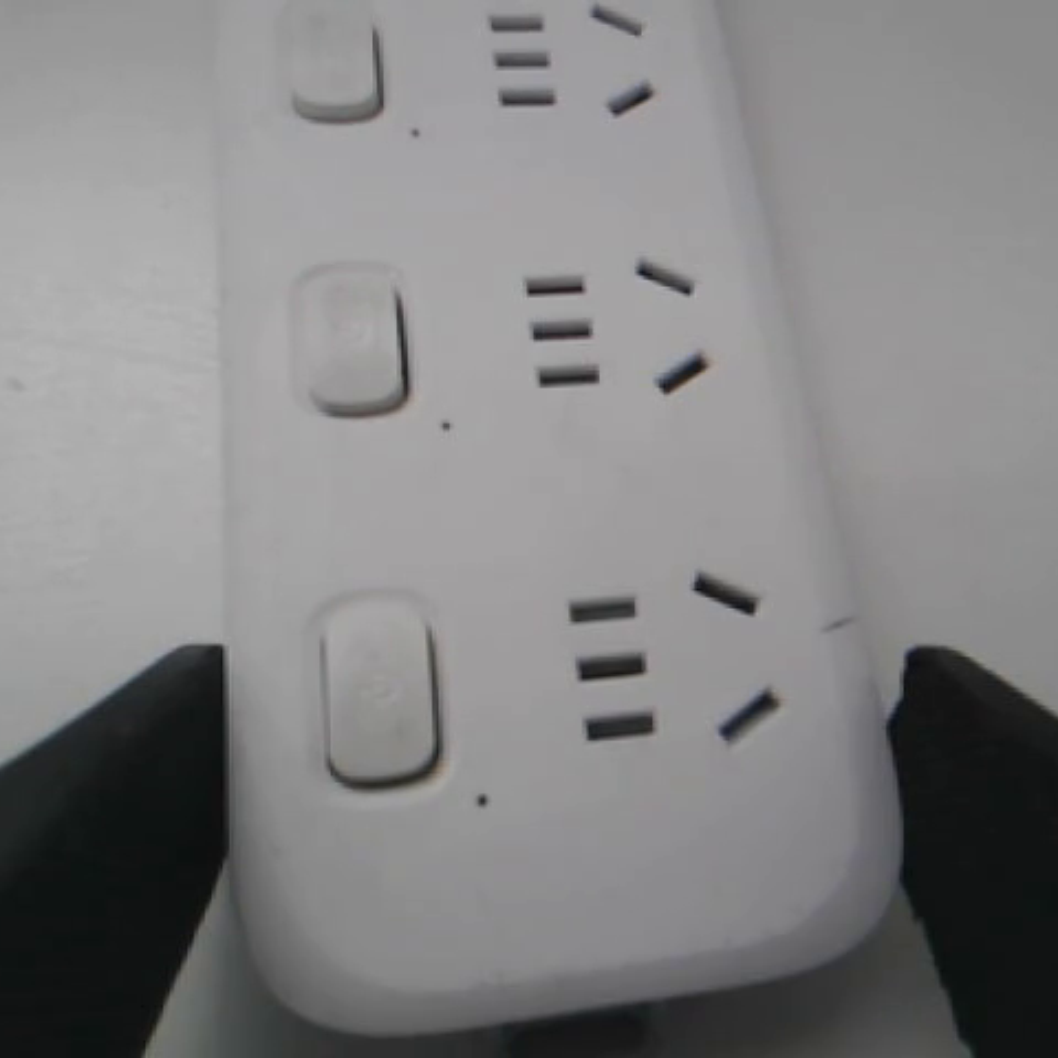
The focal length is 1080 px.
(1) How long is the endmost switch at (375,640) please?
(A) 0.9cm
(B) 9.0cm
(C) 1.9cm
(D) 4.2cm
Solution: C
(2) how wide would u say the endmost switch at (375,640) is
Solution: 1.2cm
